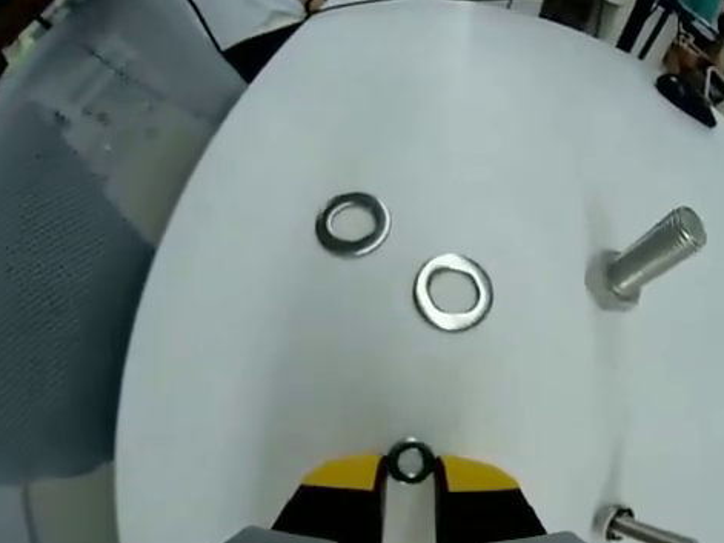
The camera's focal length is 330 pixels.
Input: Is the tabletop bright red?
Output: No, the tabletop is white.
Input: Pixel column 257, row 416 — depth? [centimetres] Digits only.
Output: 12.5
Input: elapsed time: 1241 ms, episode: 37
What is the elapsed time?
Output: The elapsed time is 1241 ms.
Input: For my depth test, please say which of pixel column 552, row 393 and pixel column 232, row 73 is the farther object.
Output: pixel column 232, row 73
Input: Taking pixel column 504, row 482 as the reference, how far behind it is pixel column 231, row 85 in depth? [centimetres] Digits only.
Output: 15.3
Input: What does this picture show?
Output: A gripper with black and yellow fingertips is over a white table with metal rings and bolts on it.
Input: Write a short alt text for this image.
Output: Wrist-camera view of a gripper above a white table with metal hardware.
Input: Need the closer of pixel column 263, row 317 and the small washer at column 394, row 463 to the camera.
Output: small washer at column 394, row 463
